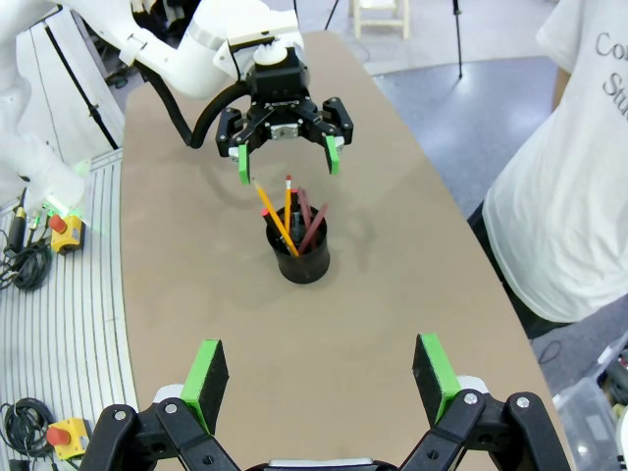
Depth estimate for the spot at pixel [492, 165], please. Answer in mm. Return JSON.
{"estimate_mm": 1797}

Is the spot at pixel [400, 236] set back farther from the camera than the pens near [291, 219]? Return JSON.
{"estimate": true}

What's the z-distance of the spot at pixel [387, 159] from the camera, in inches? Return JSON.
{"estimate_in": 25.5}

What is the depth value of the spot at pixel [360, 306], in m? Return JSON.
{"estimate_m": 0.521}

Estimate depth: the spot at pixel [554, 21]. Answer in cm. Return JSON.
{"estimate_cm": 37.5}

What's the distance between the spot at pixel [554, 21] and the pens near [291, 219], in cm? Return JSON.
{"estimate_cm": 51.6}

